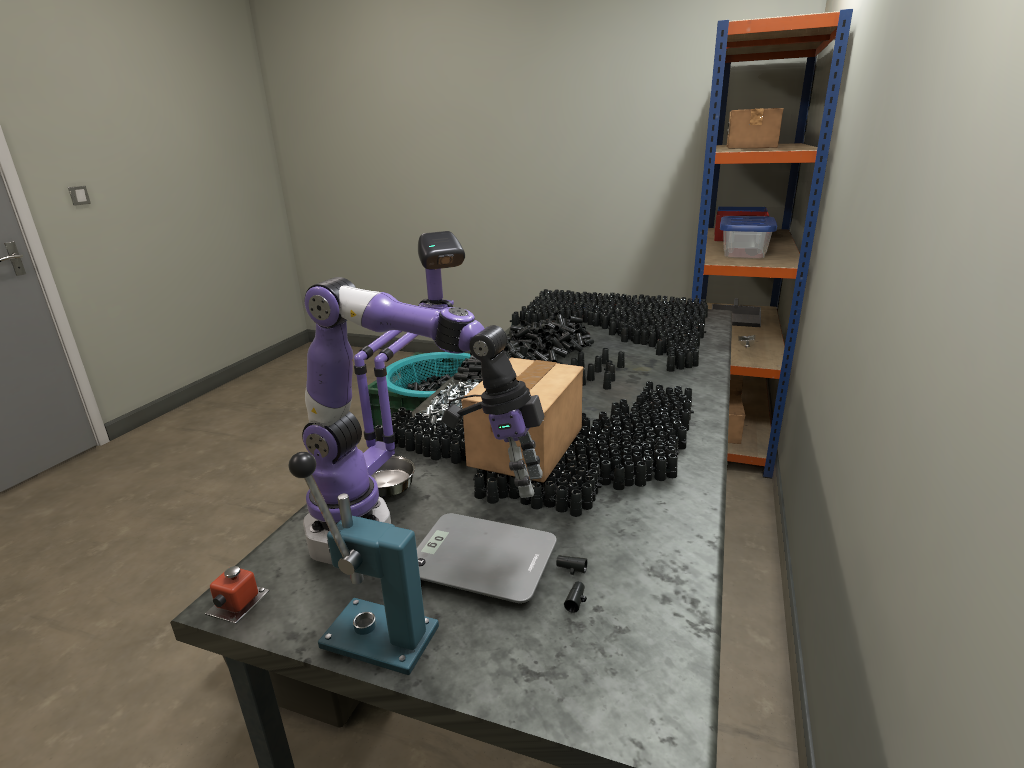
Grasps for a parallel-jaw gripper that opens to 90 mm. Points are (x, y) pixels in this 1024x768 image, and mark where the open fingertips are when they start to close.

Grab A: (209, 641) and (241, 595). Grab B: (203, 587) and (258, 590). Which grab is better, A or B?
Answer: B

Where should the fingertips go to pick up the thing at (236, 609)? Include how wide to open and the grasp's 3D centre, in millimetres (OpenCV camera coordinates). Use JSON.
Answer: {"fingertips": [[203, 596], [259, 575]], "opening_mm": 80, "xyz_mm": [-426, 307, 883]}

